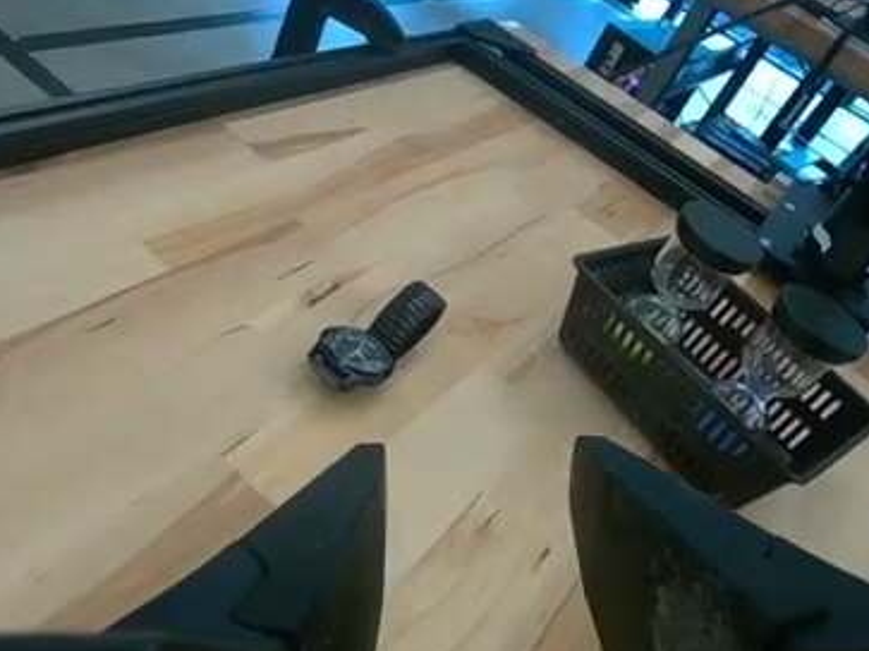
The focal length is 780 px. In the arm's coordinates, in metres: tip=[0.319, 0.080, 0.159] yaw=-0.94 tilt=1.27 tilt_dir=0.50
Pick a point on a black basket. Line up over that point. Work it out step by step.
Black basket: at (738, 460)
Going straight down, the gripper lands: below the image
Gap right in the image ≈ 0.204 m
Gap up in the image ≈ 0.176 m
Image right, in the arm's axes = (cos(yaw), sin(yaw)) = (cos(-0.94), sin(-0.94)) = (0.590, -0.808)
Image up, in the arm's axes = (-sin(yaw), cos(yaw)) = (0.808, 0.590)
Move = gap right · image right + gap up · image up = 0.204 · (0.590, -0.808) + 0.176 · (0.808, 0.590) = (0.263, -0.061) m
Goal = tip + move = (0.319, 0.080) + (0.263, -0.061) = (0.582, 0.019) m
Length of the move = √(0.263² + (-0.061)²) = 0.270 m
Lined up before moving (within 0.02 m)? 0.270 ≥ 0.02, so no
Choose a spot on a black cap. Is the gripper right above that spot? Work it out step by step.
Black cap: at (724, 242)
Going straight down, the gripper lands: below the image
Gap right in the image ≈ 0.173 m
Gap up in the image ≈ 0.249 m
Image right, in the arm's axes = (cos(yaw), sin(yaw)) = (cos(-0.94), sin(-0.94)) = (0.590, -0.808)
Image up, in the arm's axes = (-sin(yaw), cos(yaw)) = (0.808, 0.590)
Move = gap right · image right + gap up · image up = 0.173 · (0.590, -0.808) + 0.249 · (0.808, 0.590) = (0.303, 0.007) m
Goal = tip + move = (0.319, 0.080) + (0.303, 0.007) = (0.622, 0.087) m
Length of the move = √(0.303² + 0.007²) = 0.303 m
Lined up (within 0.02 m)? 0.303 ≥ 0.02, so no
